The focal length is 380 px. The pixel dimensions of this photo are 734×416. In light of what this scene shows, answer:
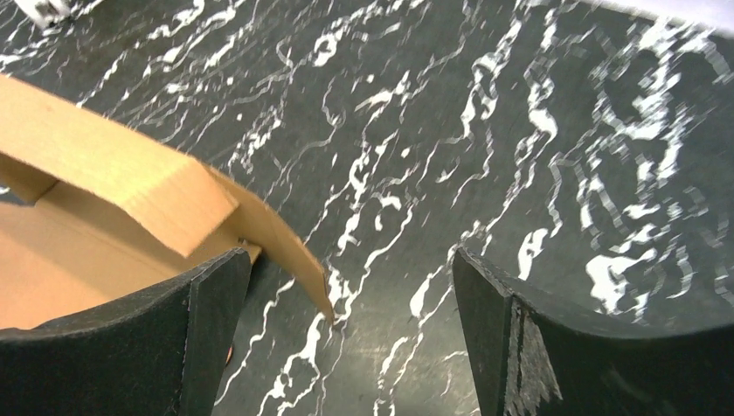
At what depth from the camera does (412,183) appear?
0.302 m

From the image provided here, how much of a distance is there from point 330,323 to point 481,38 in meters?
0.305

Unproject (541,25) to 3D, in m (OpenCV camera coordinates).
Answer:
(0.174, -0.182, 0.377)

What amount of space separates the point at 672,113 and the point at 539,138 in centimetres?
11.8

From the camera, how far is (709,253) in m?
0.261

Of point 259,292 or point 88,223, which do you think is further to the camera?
point 88,223

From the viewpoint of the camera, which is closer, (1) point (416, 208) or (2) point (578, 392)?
(2) point (578, 392)

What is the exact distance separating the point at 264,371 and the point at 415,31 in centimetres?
33.8

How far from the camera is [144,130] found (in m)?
0.345

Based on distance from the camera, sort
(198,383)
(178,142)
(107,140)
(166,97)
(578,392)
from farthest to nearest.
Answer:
(166,97) → (178,142) → (107,140) → (198,383) → (578,392)

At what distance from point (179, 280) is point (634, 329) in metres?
0.108

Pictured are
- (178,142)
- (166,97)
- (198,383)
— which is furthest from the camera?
(166,97)

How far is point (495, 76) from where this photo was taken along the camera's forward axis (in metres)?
0.349

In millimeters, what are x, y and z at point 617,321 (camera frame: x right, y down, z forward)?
(52, 24, 78)

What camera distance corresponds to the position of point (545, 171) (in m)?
0.300

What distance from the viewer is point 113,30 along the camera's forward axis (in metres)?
0.414

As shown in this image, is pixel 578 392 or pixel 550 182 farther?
pixel 550 182

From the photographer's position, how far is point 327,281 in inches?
10.62

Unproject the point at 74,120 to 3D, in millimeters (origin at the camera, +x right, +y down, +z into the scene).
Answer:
(-179, -54, 231)

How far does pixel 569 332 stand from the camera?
0.066 metres

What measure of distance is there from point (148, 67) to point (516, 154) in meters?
0.365

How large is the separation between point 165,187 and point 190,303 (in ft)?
0.398

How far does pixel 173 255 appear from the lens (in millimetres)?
286
